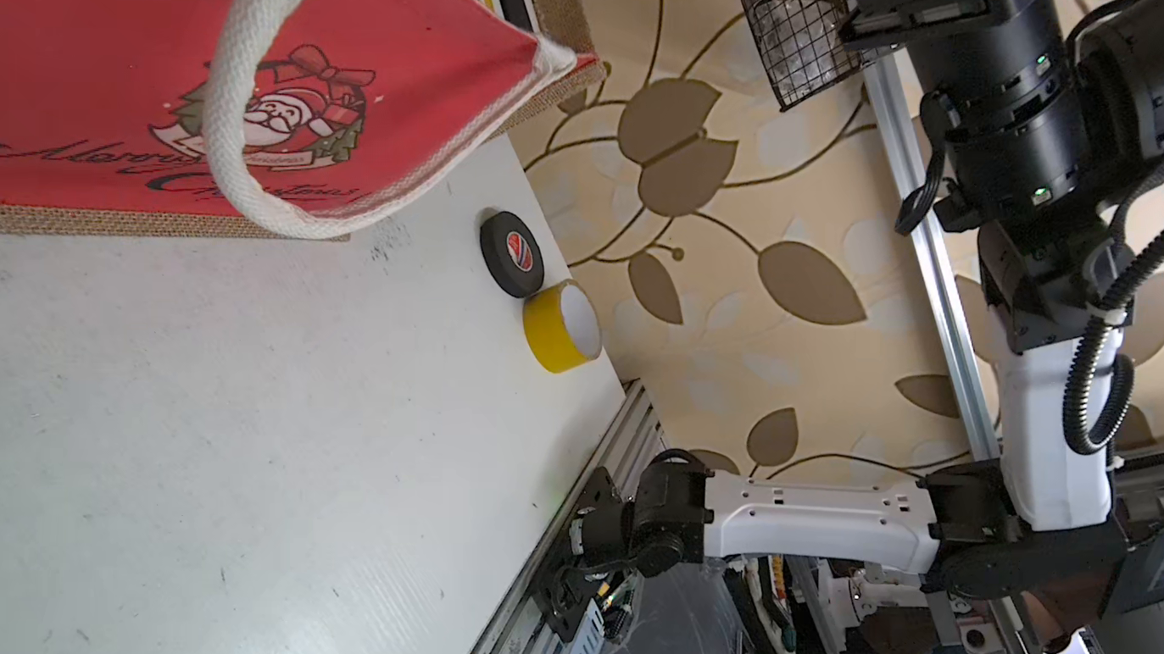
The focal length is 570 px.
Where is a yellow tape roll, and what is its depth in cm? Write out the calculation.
Position in the image: (563, 324)
Endpoints: (546, 289), (577, 365)
Size in the image = √((577 − 546)² + (365 − 289)²) = 82 px
Real size ≈ 8.4 cm
Depth = focal length × real size / size in the image = 570 × 8.4 / 82 = 58.4 cm
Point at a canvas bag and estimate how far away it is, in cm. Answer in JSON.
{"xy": [105, 21], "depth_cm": 19.2}
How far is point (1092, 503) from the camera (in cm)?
39.0
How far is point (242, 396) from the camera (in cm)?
34.1
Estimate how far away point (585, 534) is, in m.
0.563
